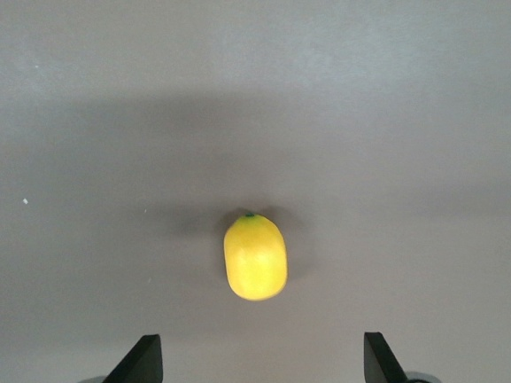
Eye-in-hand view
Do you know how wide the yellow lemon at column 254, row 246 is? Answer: To fit around the yellow lemon at column 254, row 246, the fingers should spread 0.06 metres.
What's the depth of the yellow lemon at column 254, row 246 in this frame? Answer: Relative to the camera, the yellow lemon at column 254, row 246 sits at a depth of 0.31 metres.
